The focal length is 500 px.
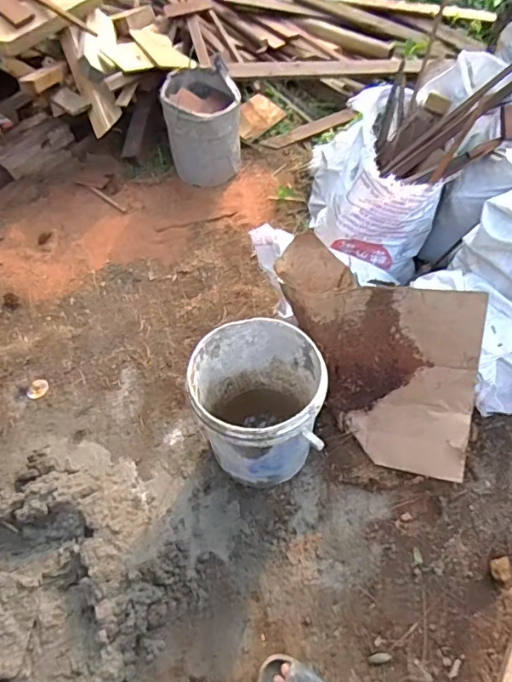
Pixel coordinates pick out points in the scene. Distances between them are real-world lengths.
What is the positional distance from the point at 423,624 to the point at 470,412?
487 mm

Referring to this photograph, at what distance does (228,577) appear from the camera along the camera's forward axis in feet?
3.755

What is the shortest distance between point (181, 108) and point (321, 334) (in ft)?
2.856

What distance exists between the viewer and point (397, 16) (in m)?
1.955

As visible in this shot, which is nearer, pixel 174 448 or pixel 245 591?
pixel 245 591

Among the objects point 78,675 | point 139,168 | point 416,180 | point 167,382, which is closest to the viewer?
point 78,675

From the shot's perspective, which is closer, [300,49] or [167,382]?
[167,382]

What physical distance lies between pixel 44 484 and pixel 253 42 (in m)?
1.711

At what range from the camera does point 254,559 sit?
45.97 inches

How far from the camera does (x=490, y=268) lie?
1.182 m

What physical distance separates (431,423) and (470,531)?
25.9 centimetres

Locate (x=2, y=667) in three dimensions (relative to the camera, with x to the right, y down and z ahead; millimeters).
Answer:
(-530, 684, 1045)

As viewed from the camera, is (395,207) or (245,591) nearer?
(245,591)

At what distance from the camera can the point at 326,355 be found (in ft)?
4.055

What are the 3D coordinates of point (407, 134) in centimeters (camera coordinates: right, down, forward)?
(40.7, -55.3, 133.9)

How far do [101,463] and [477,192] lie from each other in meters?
1.180

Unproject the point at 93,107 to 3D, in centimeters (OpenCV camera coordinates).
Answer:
(-54.8, -78.5, 167.7)

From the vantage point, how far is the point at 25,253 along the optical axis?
5.453 feet

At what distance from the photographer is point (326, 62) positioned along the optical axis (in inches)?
73.99

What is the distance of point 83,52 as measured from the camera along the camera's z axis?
164.4 cm

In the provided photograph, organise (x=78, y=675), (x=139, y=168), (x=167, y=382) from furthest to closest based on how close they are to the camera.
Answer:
1. (x=139, y=168)
2. (x=167, y=382)
3. (x=78, y=675)

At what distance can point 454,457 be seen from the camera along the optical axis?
1181 mm

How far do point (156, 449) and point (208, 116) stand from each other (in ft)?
3.347
